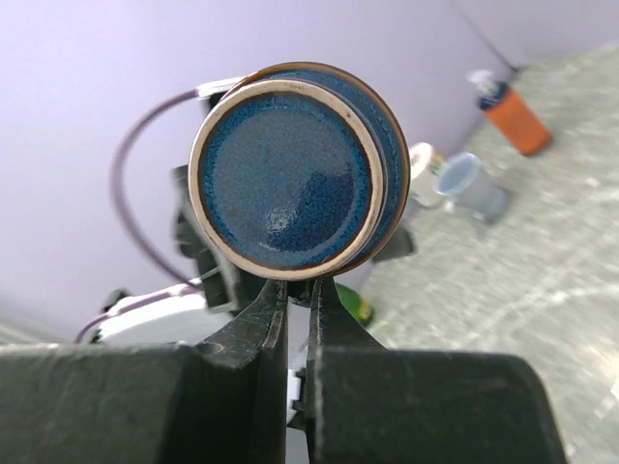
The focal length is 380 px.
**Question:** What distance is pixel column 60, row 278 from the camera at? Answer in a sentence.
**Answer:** From where the picture was taken, pixel column 60, row 278 is about 71.6 centimeters away.

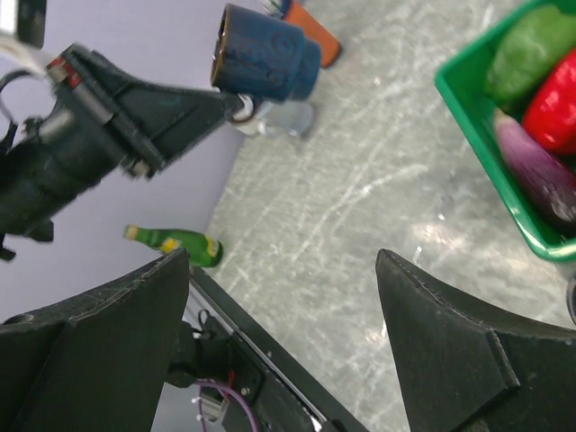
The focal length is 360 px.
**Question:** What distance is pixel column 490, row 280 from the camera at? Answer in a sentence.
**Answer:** From where the picture was taken, pixel column 490, row 280 is about 35.1 centimeters away.

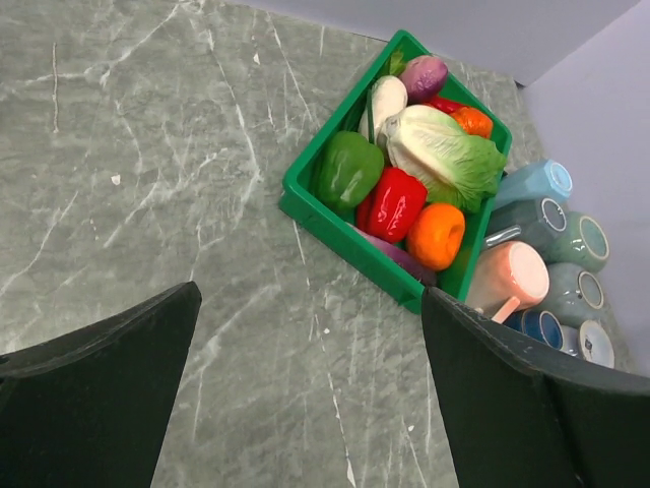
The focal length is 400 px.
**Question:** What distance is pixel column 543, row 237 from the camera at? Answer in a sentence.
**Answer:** From where the picture was taken, pixel column 543, row 237 is about 50.6 centimeters away.

